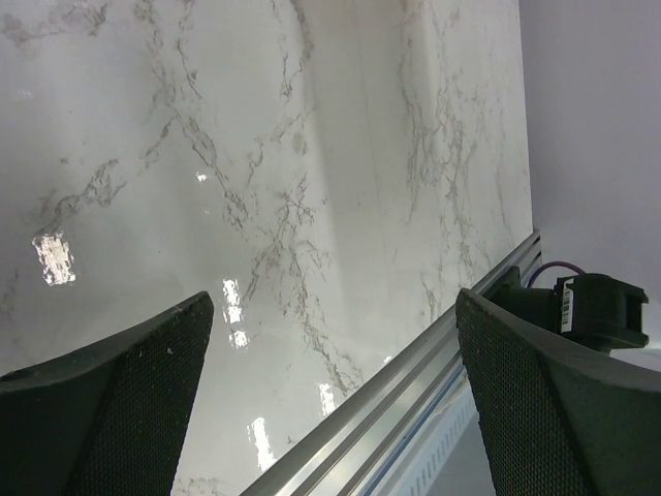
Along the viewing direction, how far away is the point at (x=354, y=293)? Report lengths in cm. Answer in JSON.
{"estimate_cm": 28}
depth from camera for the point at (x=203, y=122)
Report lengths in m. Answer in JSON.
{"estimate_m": 0.18}
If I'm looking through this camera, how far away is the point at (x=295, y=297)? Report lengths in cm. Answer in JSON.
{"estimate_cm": 23}
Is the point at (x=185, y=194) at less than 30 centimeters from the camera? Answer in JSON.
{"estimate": true}
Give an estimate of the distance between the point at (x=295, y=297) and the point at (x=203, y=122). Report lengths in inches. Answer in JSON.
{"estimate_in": 4}
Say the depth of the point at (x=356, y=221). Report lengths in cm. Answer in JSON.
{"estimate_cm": 28}
